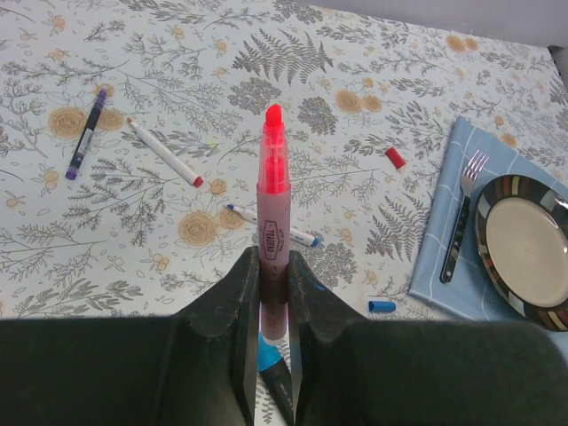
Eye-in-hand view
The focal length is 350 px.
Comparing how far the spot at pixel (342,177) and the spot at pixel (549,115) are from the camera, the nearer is the spot at pixel (342,177).
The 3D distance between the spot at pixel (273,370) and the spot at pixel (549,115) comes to 68 centimetres.
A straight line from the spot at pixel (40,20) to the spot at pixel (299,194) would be 37 centimetres long.
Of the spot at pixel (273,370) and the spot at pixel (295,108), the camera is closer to the spot at pixel (273,370).
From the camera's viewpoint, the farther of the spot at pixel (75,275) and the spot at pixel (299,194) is the spot at pixel (299,194).
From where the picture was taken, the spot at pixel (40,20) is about 41 centimetres away.
